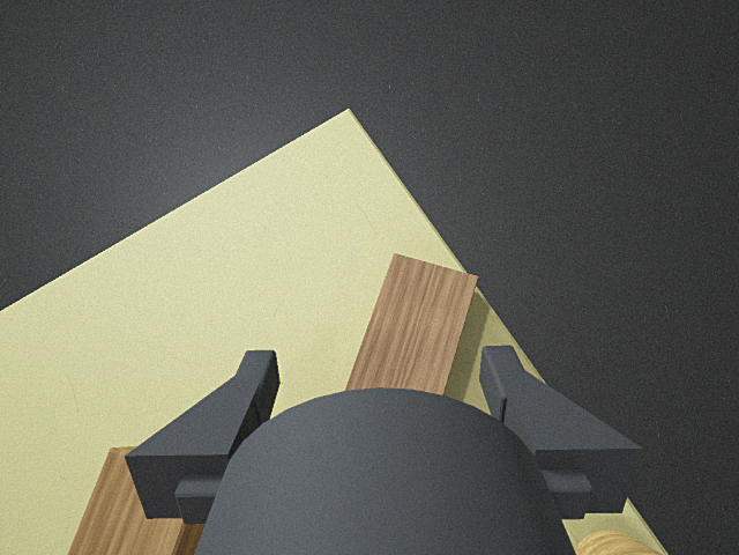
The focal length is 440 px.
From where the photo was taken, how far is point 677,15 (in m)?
1.21

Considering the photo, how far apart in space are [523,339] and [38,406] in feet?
3.00

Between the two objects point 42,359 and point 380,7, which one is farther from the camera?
point 380,7

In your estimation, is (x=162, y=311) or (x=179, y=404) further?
(x=162, y=311)

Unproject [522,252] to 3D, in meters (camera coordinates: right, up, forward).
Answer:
(0.369, 0.060, 1.062)

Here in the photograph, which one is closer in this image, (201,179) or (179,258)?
(179,258)

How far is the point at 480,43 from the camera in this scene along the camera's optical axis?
1.27m

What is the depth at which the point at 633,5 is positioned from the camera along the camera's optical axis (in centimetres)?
123.8

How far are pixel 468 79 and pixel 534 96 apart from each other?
0.19 m

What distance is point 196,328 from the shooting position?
0.902 feet

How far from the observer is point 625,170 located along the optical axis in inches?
42.88

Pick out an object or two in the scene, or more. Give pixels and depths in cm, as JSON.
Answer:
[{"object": "block", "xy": [413, 327], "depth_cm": 22.9}, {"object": "cube", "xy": [126, 520], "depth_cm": 19.7}]

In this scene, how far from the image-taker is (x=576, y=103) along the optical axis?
3.828 ft

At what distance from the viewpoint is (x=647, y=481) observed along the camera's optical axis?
87.9 centimetres

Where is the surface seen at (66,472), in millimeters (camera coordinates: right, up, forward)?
(-178, -114, 258)

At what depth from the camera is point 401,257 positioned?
242 mm

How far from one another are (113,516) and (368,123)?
1.18m

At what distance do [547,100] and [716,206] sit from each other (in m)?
0.48
